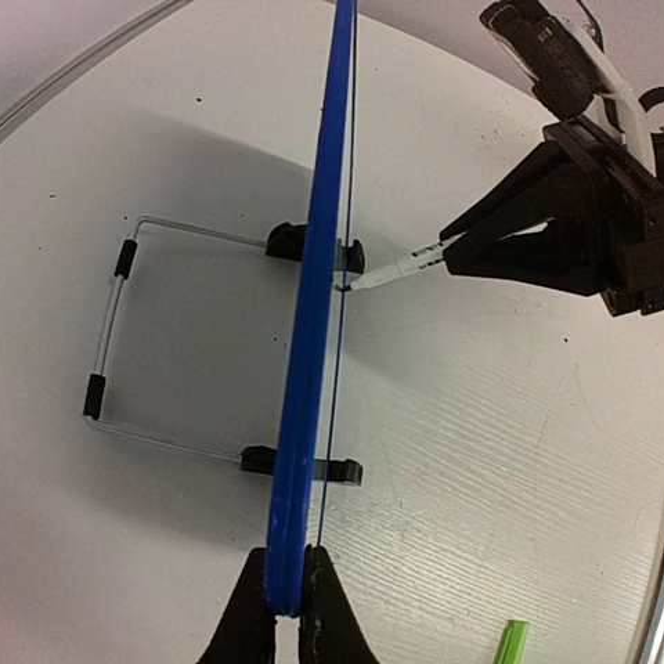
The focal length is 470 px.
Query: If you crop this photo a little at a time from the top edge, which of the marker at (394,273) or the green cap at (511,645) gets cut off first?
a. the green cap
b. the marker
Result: b
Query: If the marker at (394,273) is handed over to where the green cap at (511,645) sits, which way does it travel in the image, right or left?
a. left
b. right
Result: b
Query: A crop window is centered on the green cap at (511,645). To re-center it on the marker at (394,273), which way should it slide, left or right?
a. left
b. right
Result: a
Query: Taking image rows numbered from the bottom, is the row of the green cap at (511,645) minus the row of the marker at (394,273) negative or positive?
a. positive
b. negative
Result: b
